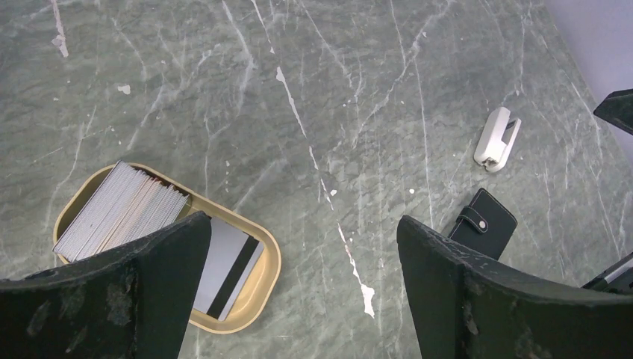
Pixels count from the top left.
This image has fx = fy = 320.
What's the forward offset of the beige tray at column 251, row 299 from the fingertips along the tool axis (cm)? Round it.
Close to 3 centimetres.

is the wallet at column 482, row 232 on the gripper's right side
Yes.

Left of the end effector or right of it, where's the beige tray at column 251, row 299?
Looks like left.

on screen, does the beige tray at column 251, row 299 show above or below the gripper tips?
In the picture, the beige tray at column 251, row 299 is below the gripper tips.

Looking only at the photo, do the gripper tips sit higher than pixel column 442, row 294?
Yes.

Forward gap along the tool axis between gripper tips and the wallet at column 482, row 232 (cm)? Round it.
That'd be 14 centimetres.

